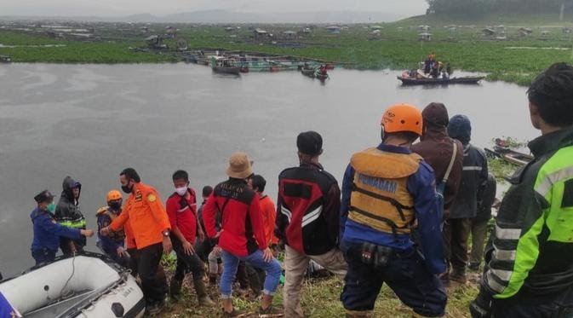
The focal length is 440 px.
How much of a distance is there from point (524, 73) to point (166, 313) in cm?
3419

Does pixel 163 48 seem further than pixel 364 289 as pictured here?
Yes

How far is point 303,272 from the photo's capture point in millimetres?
4270

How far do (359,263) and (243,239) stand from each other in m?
1.71

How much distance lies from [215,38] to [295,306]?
3093 inches

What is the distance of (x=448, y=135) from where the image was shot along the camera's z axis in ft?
14.6

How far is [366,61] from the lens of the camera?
43.2 metres

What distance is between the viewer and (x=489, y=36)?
74250 mm

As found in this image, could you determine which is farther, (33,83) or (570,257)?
(33,83)

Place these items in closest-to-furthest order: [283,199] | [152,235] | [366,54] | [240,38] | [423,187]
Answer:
[423,187]
[283,199]
[152,235]
[366,54]
[240,38]

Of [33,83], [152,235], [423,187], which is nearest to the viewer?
[423,187]

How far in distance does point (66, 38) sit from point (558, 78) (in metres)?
81.7

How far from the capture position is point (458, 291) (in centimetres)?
486

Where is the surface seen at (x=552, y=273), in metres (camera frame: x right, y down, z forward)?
(1.40, 0.60, 2.31)

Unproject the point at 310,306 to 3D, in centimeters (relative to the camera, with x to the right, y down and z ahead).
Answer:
(26, 163, 486)

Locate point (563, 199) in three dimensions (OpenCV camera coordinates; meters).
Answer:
(1.35, 0.20, 2.15)

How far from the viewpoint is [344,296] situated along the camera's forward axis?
3.29m

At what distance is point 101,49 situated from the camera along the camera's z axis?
54094 mm

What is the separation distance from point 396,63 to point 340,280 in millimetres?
39025

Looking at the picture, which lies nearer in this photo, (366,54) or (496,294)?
(496,294)

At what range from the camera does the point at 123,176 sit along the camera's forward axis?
4.98 meters

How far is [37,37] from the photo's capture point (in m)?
70.8

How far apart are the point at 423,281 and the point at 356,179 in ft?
2.74
